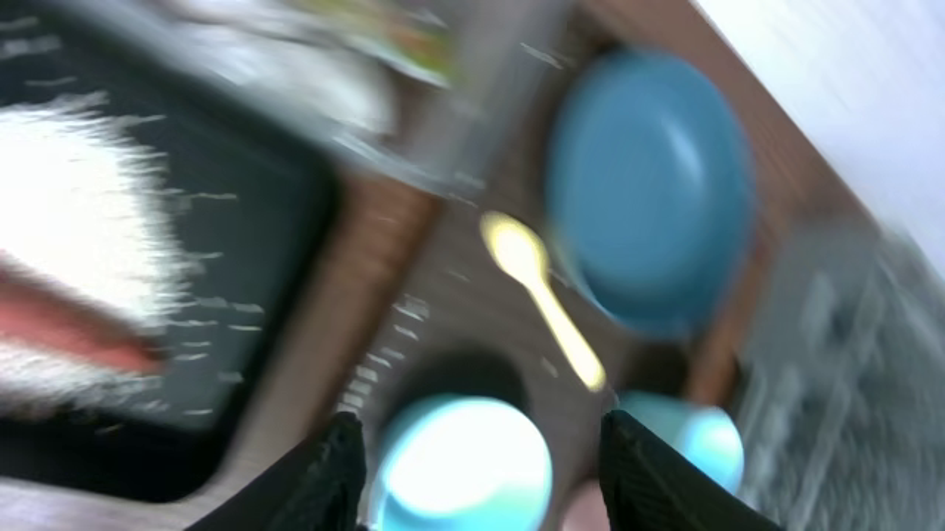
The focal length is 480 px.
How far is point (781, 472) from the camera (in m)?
0.419
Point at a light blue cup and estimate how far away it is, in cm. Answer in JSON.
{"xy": [464, 472], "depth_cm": 34.5}
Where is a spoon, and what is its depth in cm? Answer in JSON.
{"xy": [513, 242], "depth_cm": 34.5}
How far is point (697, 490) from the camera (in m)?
0.063
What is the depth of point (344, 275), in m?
0.295
